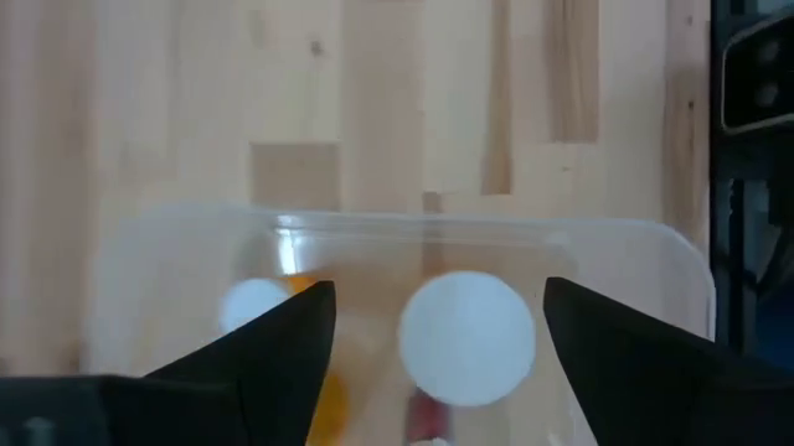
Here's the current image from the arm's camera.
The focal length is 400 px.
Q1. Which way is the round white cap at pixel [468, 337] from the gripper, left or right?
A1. right

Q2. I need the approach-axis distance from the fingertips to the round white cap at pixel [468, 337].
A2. 1.2 cm

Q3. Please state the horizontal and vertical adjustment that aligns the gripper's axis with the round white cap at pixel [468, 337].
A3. right: 1.1 cm, down: 2.2 cm

